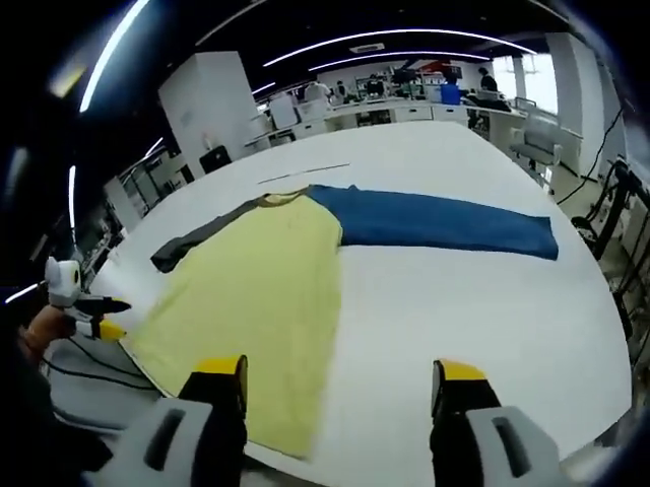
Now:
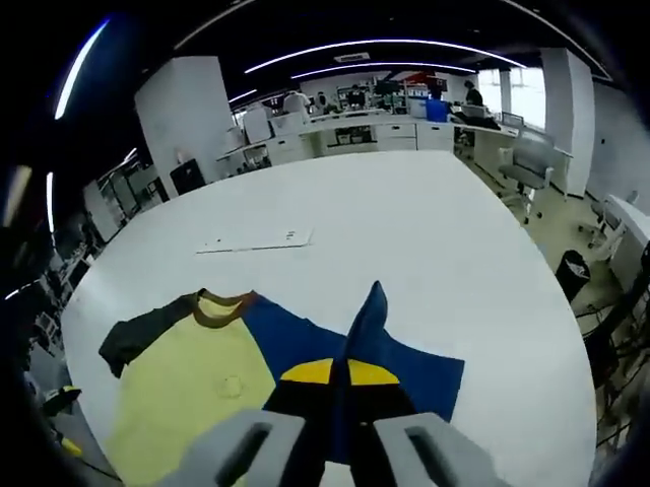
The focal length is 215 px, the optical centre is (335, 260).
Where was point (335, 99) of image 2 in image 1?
[354, 90]
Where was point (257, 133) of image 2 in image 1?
[284, 119]
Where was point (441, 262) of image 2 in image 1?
[442, 165]
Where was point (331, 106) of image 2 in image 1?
[351, 95]
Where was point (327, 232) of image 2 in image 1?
[361, 159]
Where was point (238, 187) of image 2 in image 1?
[279, 151]
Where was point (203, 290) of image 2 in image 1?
[267, 194]
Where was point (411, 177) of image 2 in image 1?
[423, 133]
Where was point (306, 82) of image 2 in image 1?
[324, 74]
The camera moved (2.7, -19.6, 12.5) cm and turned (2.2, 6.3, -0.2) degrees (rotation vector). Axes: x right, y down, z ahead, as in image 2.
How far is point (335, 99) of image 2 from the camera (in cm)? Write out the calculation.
In image 1: (354, 90)
Lens distortion: too large to triangulate
Depth ~ 474.3 cm
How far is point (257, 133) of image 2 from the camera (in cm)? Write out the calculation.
In image 1: (284, 119)
Lens distortion: too large to triangulate
Depth ~ 194.6 cm
